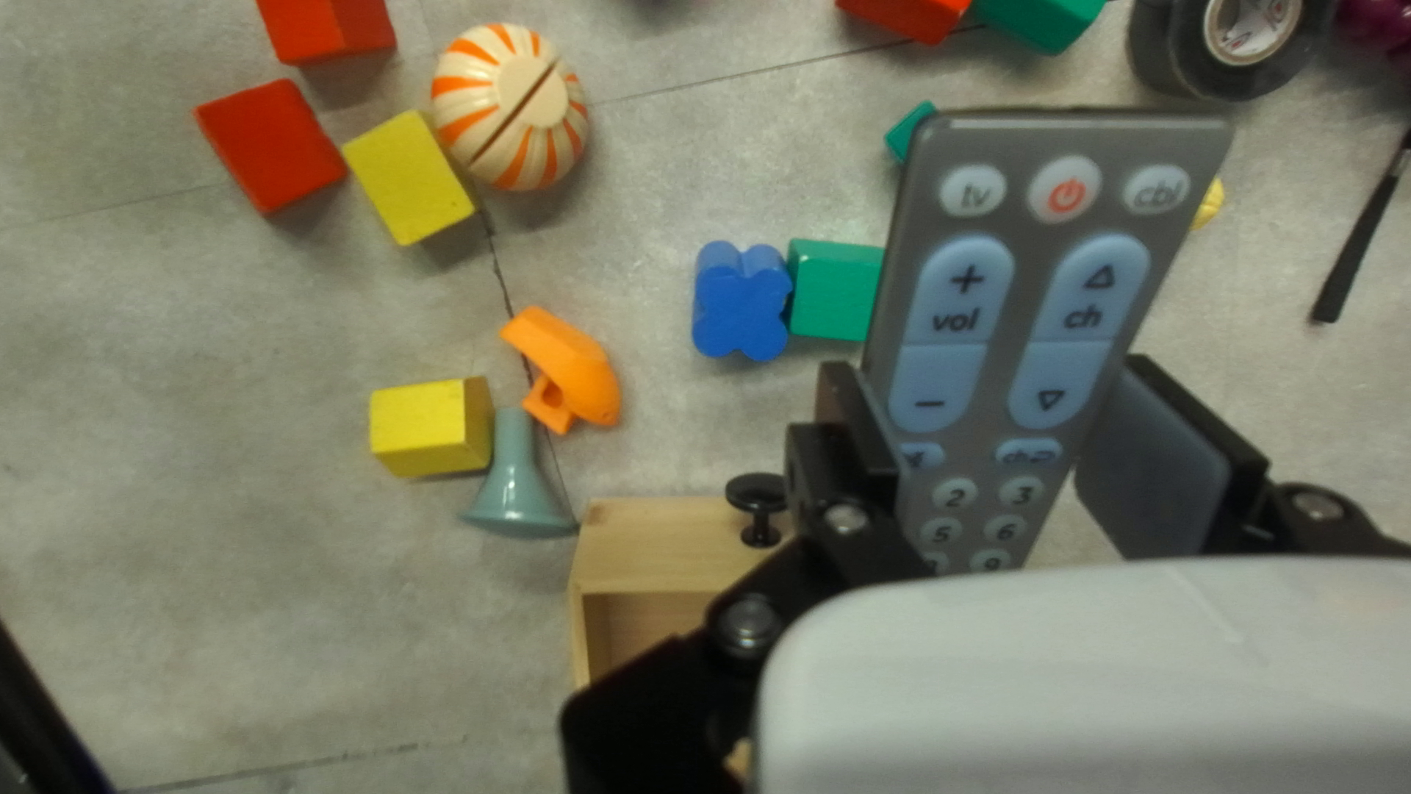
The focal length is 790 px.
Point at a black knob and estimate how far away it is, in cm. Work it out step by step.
Position in the image: (757, 495)
Opposite edges: (756, 473), (756, 547)
Size in pixels = 547 - 473 = 74 px
Actual size ≈ 3.1 cm
Distance = focal length · actual size / size in pixels = 790 · 3.1 / 74 = 33.1 cm
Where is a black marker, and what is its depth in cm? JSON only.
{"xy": [1354, 249], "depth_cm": 32.6}
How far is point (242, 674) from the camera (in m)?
0.440
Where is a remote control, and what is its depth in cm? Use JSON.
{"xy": [1046, 197], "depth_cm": 12.4}
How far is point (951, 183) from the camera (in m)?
0.122
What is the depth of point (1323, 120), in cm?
30.8
